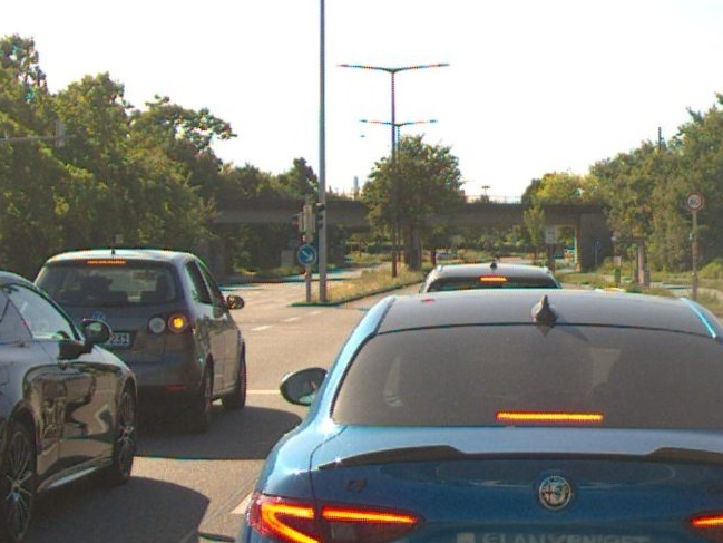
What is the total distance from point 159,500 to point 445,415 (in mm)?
7360

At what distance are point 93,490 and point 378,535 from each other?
25.7ft

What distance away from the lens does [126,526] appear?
1055cm

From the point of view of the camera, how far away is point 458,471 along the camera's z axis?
4527 millimetres

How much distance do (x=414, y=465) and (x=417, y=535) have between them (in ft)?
0.55

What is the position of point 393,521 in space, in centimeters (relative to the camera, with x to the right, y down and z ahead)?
(8, 61, 463)

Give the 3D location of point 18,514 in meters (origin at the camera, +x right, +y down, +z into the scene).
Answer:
(-1.77, 1.21, 9.62)

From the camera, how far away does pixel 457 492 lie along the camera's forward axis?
4556 mm

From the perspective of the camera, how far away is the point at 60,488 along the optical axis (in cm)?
1074

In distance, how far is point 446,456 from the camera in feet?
14.9

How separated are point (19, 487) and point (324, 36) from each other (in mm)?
52988

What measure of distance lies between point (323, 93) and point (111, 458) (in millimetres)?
50075

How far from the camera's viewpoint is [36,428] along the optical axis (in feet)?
32.9

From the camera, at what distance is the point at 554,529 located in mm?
4544

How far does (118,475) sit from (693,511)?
27.3 ft

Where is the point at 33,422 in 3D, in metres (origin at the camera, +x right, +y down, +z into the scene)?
(-1.76, 0.78, 9.99)

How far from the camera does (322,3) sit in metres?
61.7

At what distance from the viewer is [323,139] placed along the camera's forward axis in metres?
61.7
